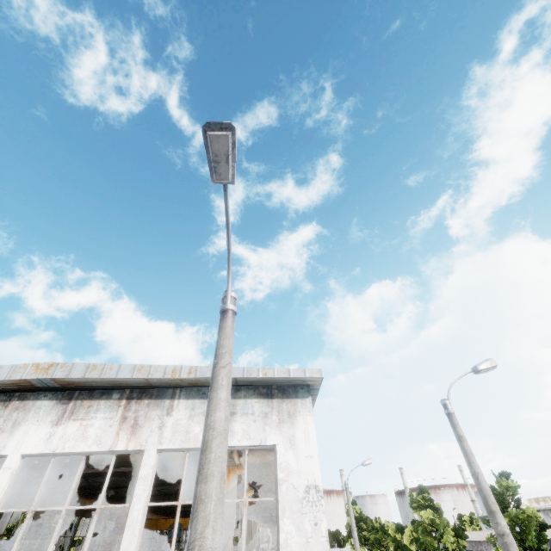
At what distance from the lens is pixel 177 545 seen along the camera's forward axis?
4222cm

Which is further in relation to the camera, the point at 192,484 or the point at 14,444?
the point at 192,484

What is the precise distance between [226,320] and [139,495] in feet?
23.7

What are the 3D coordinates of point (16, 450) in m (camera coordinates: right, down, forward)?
(-7.97, 5.40, 8.49)

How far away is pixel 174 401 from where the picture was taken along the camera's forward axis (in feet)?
31.4

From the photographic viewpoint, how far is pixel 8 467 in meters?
8.19

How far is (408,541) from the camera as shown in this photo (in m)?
34.1

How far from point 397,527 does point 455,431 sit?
4134 centimetres

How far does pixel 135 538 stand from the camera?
283 inches

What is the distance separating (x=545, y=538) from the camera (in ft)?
63.1

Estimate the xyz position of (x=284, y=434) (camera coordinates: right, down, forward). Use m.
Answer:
(0.29, 5.15, 8.93)

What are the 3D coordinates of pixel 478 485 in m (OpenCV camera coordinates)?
(5.55, 5.76, 7.54)

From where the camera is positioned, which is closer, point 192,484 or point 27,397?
point 27,397

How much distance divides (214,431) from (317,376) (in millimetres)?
6976

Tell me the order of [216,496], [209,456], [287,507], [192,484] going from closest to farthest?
[216,496] → [209,456] → [287,507] → [192,484]

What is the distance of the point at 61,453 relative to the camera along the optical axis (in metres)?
8.55

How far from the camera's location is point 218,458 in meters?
3.06

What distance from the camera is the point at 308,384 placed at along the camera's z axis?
1007 cm

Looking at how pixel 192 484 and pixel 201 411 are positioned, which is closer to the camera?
pixel 201 411

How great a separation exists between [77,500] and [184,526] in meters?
8.38

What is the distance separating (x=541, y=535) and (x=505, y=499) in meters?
2.35

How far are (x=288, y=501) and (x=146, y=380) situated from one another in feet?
19.4

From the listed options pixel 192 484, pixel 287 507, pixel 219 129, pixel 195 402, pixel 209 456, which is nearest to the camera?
pixel 209 456
